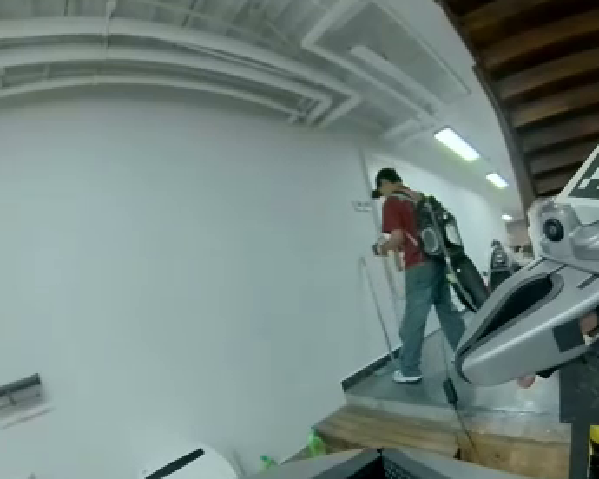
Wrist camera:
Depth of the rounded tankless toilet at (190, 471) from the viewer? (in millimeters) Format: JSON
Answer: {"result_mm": 894}
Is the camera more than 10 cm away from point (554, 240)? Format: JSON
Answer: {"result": true}
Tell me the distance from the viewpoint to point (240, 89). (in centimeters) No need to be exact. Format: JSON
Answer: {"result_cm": 196}
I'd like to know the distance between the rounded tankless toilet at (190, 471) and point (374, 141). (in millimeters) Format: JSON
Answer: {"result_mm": 3270}
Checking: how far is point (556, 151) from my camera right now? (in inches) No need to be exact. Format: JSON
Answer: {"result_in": 66}
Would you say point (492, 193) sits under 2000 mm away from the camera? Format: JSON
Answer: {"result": false}
